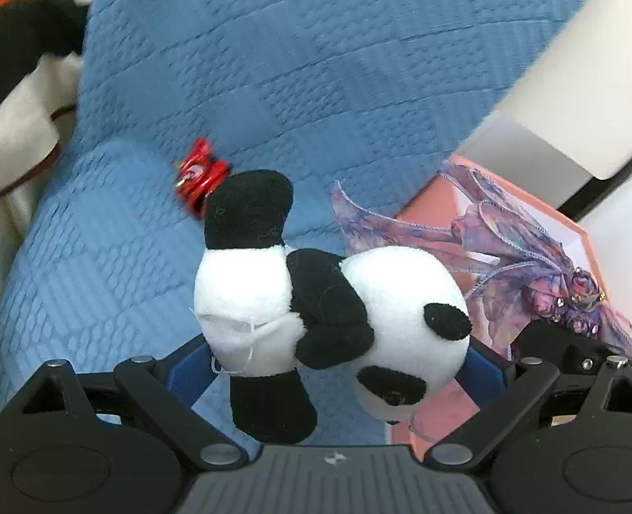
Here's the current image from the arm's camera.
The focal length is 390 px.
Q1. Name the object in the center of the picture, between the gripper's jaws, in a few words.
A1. a plush panda toy

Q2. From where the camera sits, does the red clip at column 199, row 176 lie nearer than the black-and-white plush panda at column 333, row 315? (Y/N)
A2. N

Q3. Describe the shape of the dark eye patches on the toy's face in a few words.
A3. rounded ovals

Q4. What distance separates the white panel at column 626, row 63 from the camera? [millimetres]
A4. Around 335 millimetres.

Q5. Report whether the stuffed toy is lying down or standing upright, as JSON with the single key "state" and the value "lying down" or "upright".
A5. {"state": "lying down"}

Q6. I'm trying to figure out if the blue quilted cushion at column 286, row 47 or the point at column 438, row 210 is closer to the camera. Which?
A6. The blue quilted cushion is nearer.

